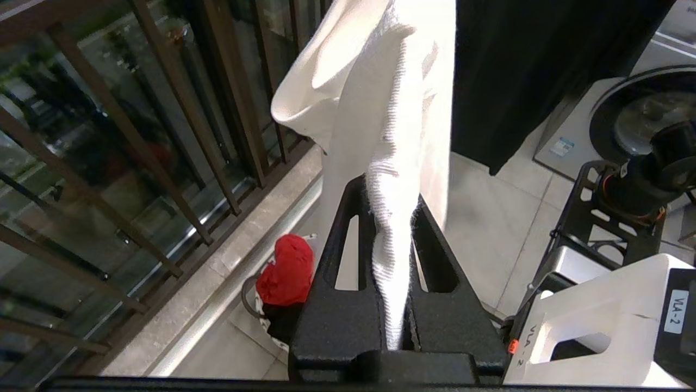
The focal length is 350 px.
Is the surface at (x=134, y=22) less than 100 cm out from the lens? Yes.
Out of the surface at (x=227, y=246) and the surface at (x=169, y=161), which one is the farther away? The surface at (x=227, y=246).
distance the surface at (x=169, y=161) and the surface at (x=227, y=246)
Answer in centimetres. 35.1 cm.
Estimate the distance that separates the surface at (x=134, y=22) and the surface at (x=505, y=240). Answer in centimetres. 134.4 cm.
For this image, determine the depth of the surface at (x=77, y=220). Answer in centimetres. 70.7 cm.
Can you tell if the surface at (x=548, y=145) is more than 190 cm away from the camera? No.
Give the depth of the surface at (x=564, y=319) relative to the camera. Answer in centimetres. 42.5 cm.
